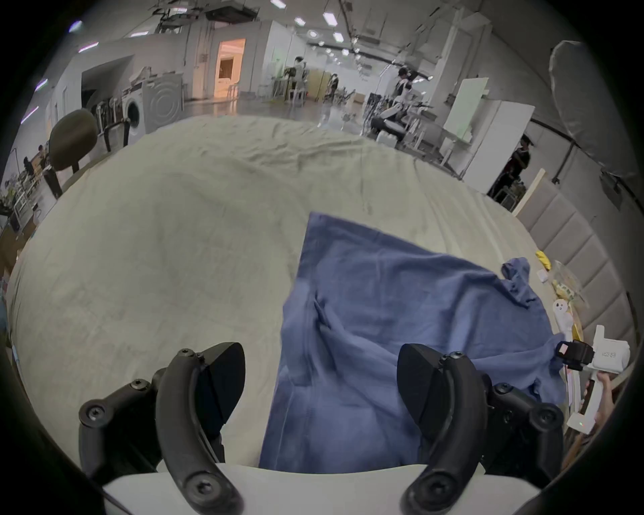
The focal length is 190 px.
Query: Under 340 millimetres from the camera, the point at x=396, y=324?
Result: Yep.
Query: What's the 3D distance the point at x=288, y=372 to the point at x=218, y=124, in millimeters? A rough figure will do. Don't use digits.
Result: Eight hundred eleven millimetres.
Query: Estimate the camera's range to the point at x=182, y=173. Report lengths in millimeters. A rough figure will do. Don't use digits.
Result: Two hundred eighty-seven millimetres.
Query: What distance is there between the point at x=362, y=226 and the point at x=182, y=173, in millimeters? A rough figure will do. Don't use digits.
Result: Three hundred fifty-four millimetres.
